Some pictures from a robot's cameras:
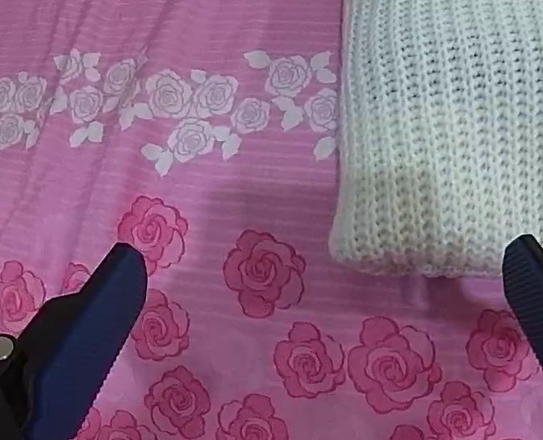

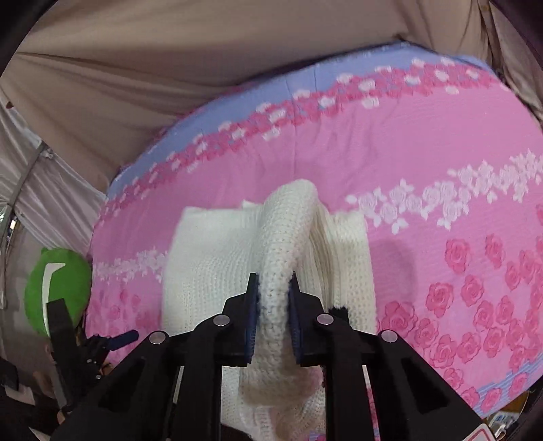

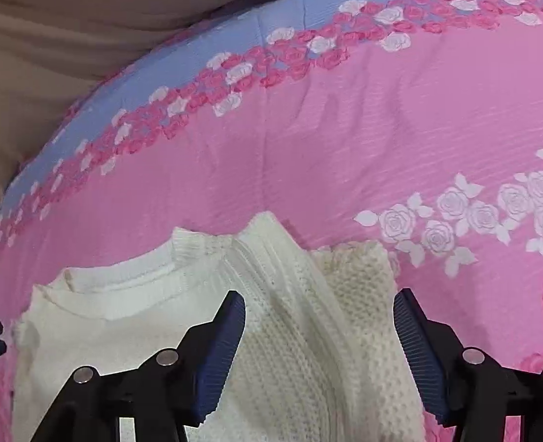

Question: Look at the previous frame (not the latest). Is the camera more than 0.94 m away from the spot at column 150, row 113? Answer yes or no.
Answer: no

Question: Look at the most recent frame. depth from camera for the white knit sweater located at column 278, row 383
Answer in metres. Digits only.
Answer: 0.134

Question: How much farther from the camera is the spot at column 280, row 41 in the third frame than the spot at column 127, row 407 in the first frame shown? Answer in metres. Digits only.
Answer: 0.115

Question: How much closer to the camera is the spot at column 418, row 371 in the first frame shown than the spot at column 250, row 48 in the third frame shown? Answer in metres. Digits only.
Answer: 0.154

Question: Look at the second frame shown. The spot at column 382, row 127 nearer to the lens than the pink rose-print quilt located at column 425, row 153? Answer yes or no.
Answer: no

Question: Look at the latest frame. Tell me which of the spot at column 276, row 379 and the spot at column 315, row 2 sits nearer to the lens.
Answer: spot at column 276, row 379

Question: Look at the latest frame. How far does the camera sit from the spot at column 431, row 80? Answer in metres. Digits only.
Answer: 0.216

